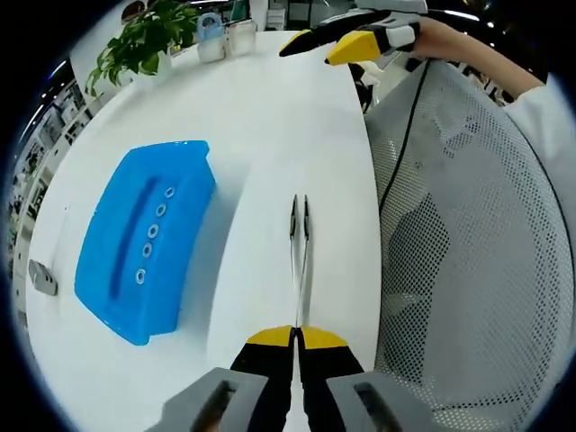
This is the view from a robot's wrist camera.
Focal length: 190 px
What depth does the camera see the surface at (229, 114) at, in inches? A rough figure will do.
That's 9 in.
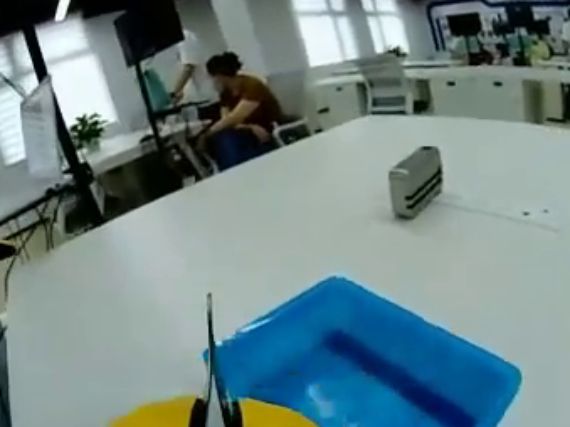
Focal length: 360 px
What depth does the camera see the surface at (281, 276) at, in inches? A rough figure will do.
That's 15 in.
